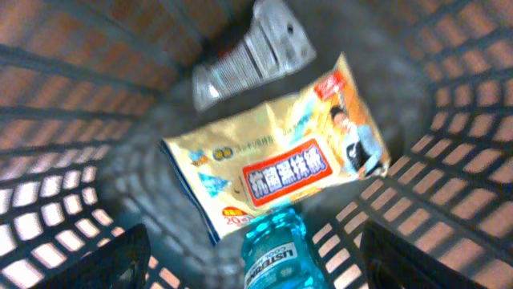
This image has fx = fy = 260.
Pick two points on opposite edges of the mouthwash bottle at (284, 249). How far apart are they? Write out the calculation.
True size: about 7.3 cm
Edges: (242, 253), (308, 248)
Size in pixels = sqrt((308 - 242)^2 + (253 - 248)^2) = 66 px
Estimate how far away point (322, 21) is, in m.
0.274
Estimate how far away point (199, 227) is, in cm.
31.6
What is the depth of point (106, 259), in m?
0.068
